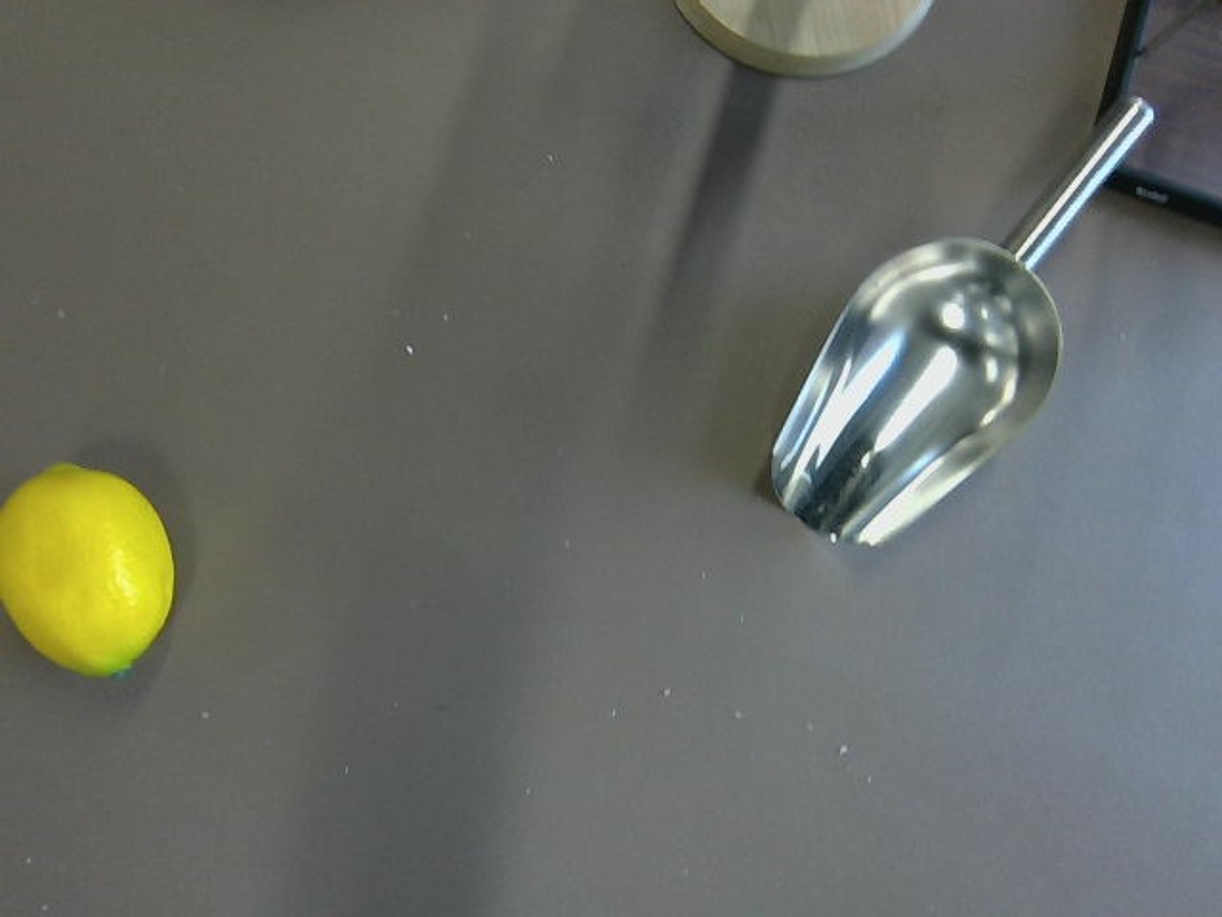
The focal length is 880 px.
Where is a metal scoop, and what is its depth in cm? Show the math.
Pixel: (936, 363)
Opposite edges: (916, 249), (1046, 394)
Span in pixels = sqrt((1046 - 916)**2 + (394 - 249)**2) = 195 px
Real span ~ 8.8 cm
Depth = focal length * real span / span in pixels = 880 * 8.8 / 195 = 39.7 cm
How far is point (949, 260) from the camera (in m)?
0.404
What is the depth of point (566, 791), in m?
0.405
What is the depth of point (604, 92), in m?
0.447
